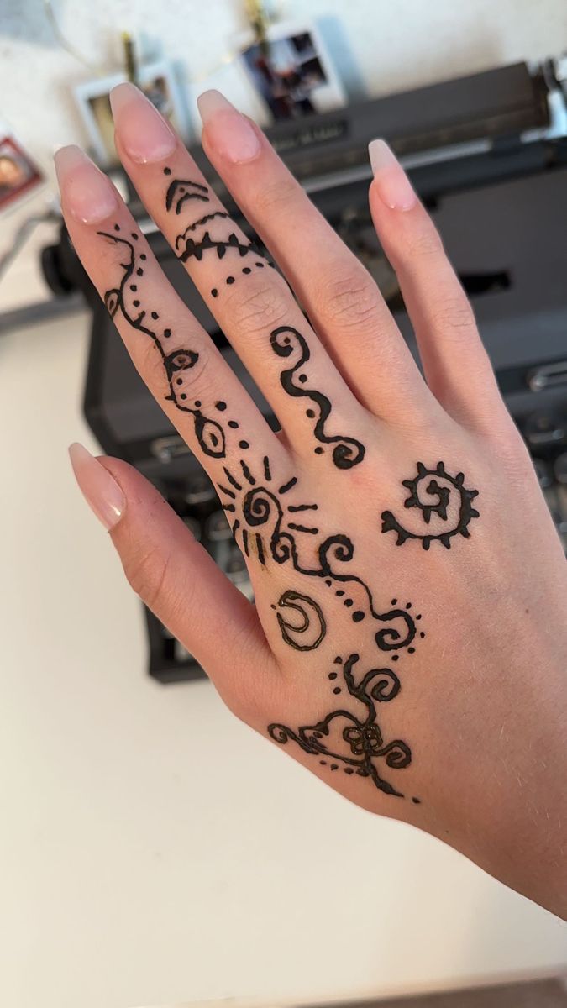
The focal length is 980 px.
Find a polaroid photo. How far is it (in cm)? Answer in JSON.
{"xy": [102, 112], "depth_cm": 51.0}
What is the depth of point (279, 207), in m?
0.36
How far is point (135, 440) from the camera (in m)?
0.44
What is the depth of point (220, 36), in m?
0.49
